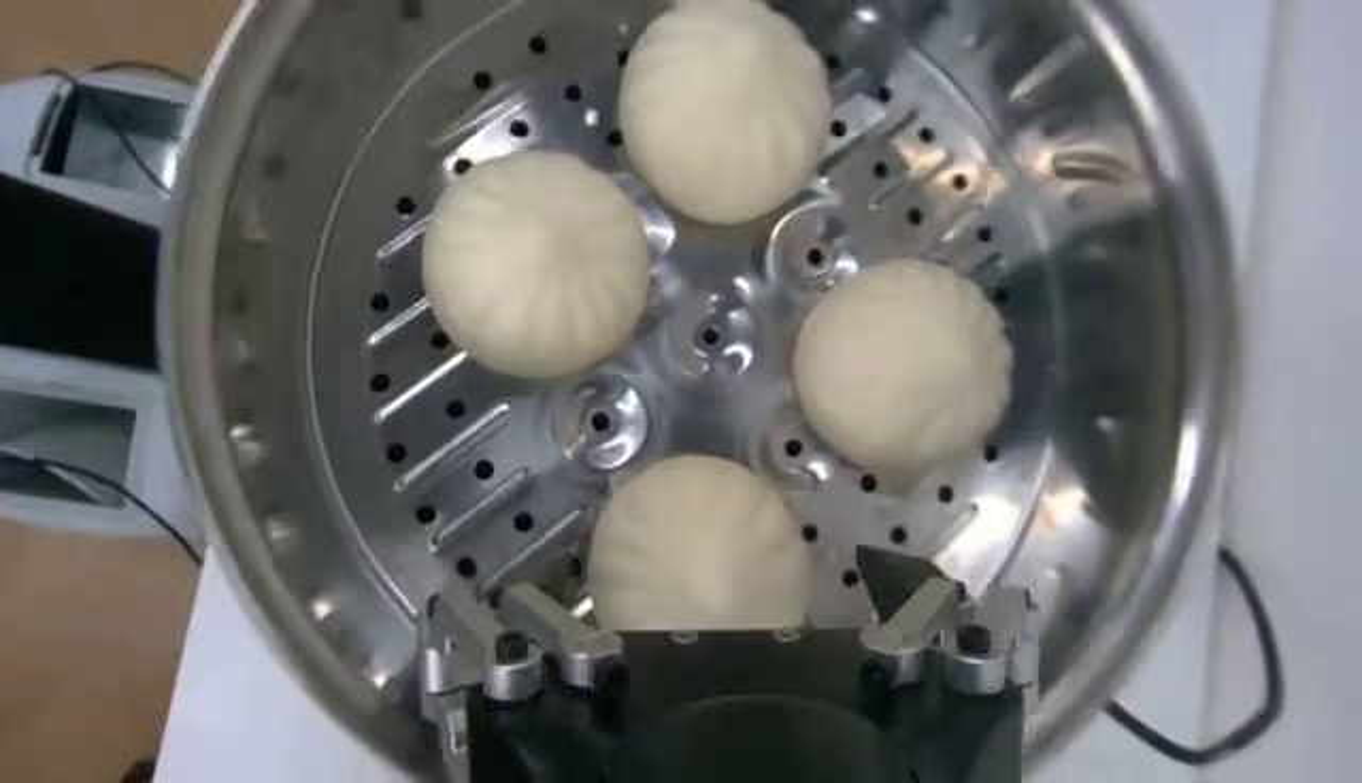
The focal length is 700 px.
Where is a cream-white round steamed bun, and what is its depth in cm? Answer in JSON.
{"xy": [537, 243], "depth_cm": 20.8}
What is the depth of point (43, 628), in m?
1.01
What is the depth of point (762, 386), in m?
0.26
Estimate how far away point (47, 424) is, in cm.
83.5
